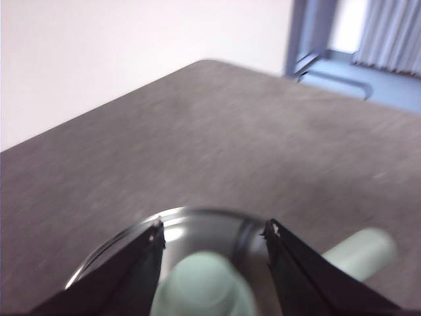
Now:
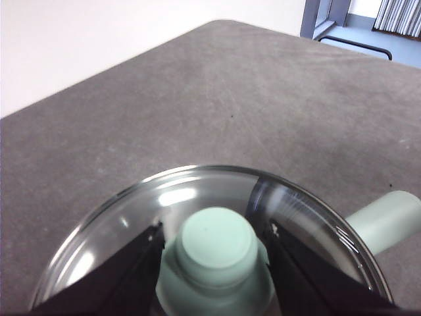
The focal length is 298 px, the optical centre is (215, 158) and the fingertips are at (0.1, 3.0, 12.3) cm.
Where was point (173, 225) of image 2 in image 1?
[166, 262]
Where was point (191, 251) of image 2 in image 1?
[183, 292]
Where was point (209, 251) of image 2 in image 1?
[198, 291]
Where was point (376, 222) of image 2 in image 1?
[349, 258]
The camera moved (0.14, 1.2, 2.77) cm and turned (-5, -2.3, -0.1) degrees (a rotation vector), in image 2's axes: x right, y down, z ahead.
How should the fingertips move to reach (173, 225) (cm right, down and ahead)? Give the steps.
In image 1: (166, 262)
Lens distortion: small
Corrected for the turn = (166, 262) rotated by (5, 2.3, 0.1) degrees = (179, 233)
Parallax in y = 233 - 225 = 8 px, too small to triangulate
Depth: about 18.4 cm
Right of the camera = (x - centre x) * depth / focal length = (173 - 215) * 18.4 / 298 = -2.6 cm
Down from the camera = (y - centre y) * depth / focal length = (225 - 158) * 18.4 / 298 = 4.1 cm
Offset = (right, down, depth) - fingertips = (-2.6, 4.1, 18.4) - (0.1, 3.0, 12.3) = (-2.7, 1.1, 6.1) cm
Between the fingers? no
